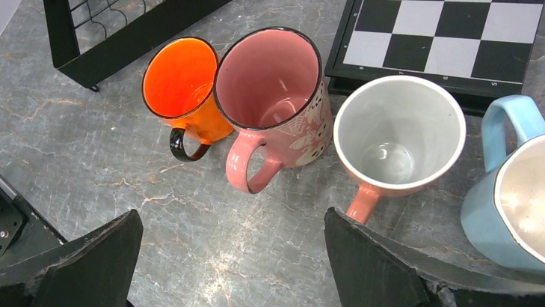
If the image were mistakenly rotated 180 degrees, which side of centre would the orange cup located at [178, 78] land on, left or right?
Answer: right
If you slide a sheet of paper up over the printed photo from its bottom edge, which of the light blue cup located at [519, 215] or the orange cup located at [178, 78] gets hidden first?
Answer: the light blue cup
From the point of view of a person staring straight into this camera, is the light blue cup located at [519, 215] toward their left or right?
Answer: left
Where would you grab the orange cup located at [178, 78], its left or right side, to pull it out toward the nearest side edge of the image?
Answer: left
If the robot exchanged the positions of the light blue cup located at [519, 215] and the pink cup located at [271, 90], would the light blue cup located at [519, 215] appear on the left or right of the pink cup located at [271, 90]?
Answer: left
